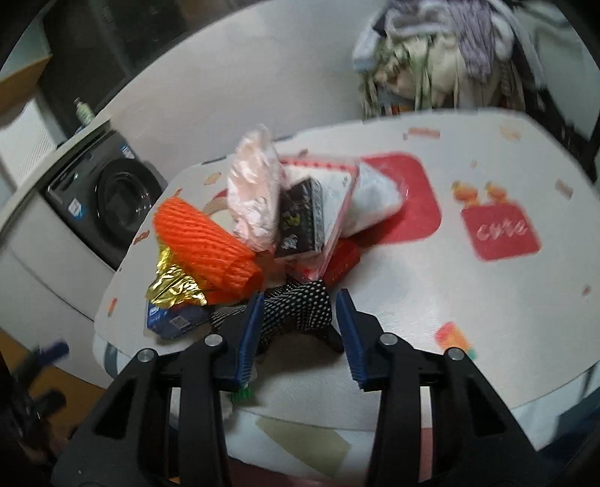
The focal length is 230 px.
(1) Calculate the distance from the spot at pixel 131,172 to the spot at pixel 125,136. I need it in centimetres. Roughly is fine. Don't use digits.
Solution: twenty-seven centimetres
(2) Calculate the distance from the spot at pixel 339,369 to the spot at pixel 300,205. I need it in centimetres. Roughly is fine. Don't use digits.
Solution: fourteen centimetres
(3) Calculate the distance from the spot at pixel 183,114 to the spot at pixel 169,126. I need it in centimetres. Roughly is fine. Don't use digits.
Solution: ten centimetres
